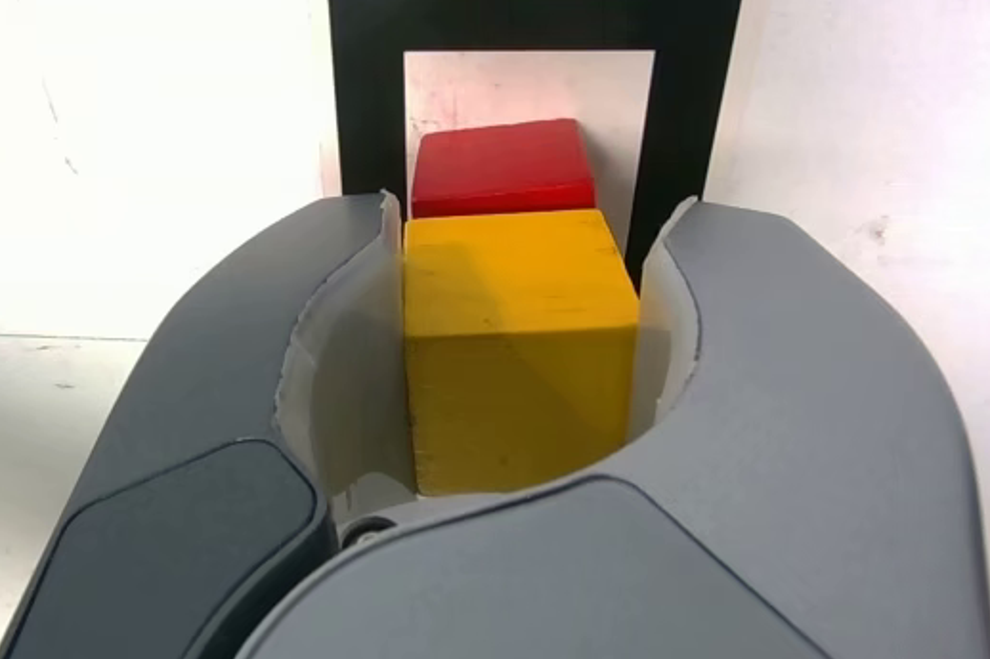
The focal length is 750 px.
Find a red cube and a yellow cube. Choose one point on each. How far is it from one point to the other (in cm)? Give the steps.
Red cube: pixel (524, 165), depth ≈ 16.6 cm
Yellow cube: pixel (520, 302), depth ≈ 12.3 cm
Difference across the image ≈ 3.0 cm
Depth difference = 16.6 - 12.3 = 4.3 cm
Straight-line distance = √(difference across the image² + depth difference²) = √(3.0² + 4.3²) = 5.2 cm
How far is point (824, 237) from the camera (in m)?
0.20
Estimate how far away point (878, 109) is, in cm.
18.2
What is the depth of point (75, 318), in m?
0.24
